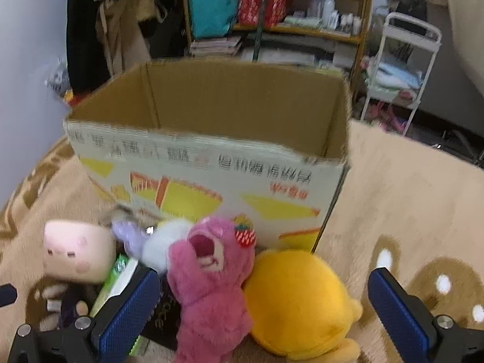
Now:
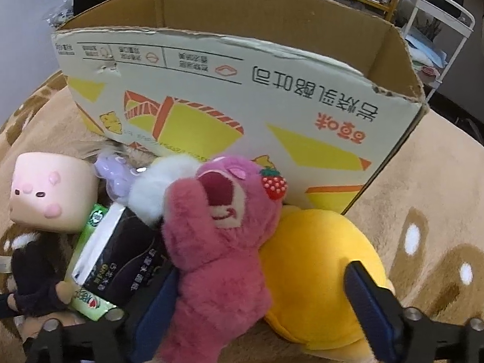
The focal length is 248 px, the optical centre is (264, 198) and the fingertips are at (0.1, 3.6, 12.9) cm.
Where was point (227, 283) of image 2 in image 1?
[215, 310]
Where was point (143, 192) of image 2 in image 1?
[152, 249]
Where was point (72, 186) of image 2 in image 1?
[96, 247]
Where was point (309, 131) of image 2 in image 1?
[267, 195]
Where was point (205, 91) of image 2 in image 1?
[189, 173]
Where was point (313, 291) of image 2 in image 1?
[288, 314]
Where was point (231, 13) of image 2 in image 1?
[208, 88]
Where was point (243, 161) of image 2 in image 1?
[221, 222]
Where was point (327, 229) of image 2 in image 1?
[297, 265]
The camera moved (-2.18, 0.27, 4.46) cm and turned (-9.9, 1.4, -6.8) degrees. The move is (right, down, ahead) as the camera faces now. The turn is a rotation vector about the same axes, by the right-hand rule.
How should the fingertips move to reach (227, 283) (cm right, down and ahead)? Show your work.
Match in image 1: (215, 310)
Lens distortion: too large to triangulate
Estimated depth ≈ 10.1 cm
Right of the camera ≈ -1.6 cm
Down from the camera ≈ 3.6 cm
From the fingertips = (right, down, depth) - fingertips = (-1.6, 3.6, 10.1) - (0.1, 3.6, 12.9) = (-1.7, 0.0, -2.8) cm
Would the fingertips close on that exact spot? maybe
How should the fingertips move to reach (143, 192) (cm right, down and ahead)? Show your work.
Match in image 1: (152, 249)
Lens distortion: too large to triangulate
Estimated depth ≈ 13.5 cm
Right of the camera ≈ -7.2 cm
Down from the camera ≈ -0.4 cm
From the fingertips = (right, down, depth) - fingertips = (-7.2, -0.4, 13.5) - (0.1, 3.6, 12.9) = (-7.3, -4.0, 0.6) cm
Would the fingertips close on that exact spot? no
